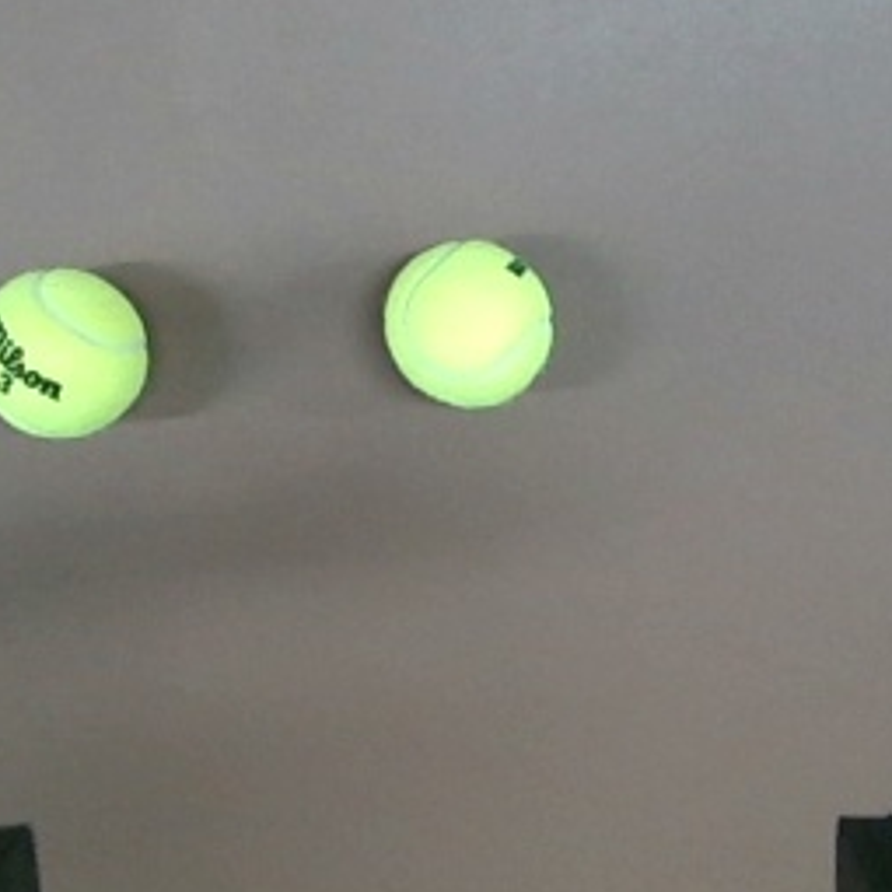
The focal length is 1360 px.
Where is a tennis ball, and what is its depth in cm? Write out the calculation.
Position in the image: (57, 348)
Edge pixels: (61, 271), (61, 435)
Size in the image = 435 − 271 = 164 px
Real size ≈ 6.5 cm
Distance = focal length × real size ÷ size in the image = 1360 × 6.5 ÷ 164 = 53.9 cm
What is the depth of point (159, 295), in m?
0.579
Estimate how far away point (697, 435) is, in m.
0.596
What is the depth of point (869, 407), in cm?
59.6
